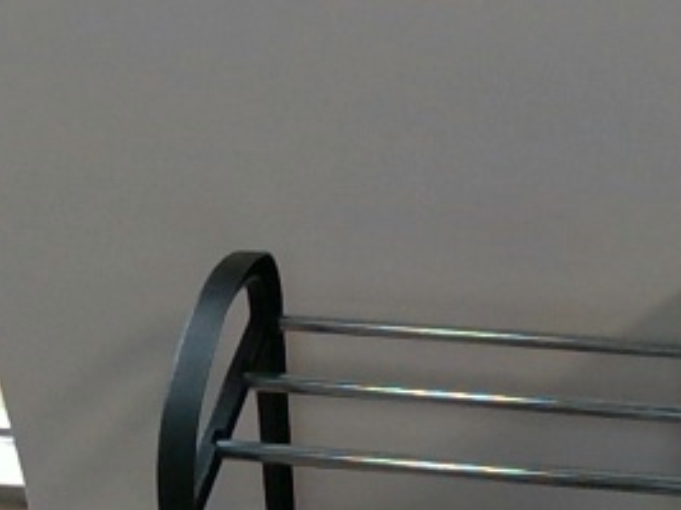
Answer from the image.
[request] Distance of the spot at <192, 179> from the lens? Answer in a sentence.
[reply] The distance between the lens and the spot at <192, 179> is 56.0 cm.
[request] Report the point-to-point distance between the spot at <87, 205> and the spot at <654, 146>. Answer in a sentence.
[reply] The segment joining the spot at <87, 205> and the spot at <654, 146> has a length of 30.3 cm.
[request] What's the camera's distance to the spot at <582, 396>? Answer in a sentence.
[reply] The camera is separated from the spot at <582, 396> by 57.7 cm.
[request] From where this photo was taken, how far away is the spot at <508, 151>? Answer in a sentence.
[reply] Looking through the camera, the spot at <508, 151> is about 52.5 cm away.
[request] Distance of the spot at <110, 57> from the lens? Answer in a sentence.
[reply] Measured from the camera, the spot at <110, 57> is 53.6 cm away.
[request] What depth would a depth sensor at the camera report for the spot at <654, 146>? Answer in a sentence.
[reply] The camera's distance to the spot at <654, 146> comes out to 51.2 cm.
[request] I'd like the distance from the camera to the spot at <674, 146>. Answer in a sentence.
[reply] In this image, the depth of the spot at <674, 146> is roughly 51.0 cm.
